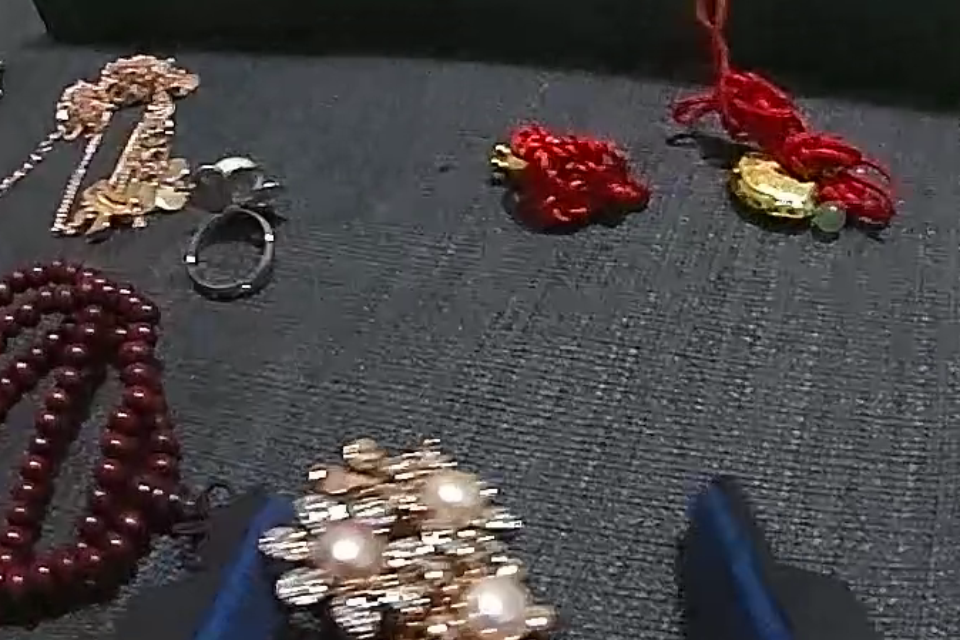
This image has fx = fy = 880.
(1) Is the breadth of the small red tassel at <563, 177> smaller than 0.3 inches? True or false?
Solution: false
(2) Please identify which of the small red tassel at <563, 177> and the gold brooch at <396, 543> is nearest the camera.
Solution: the gold brooch
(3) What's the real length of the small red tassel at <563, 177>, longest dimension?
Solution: roughly 1.2 inches
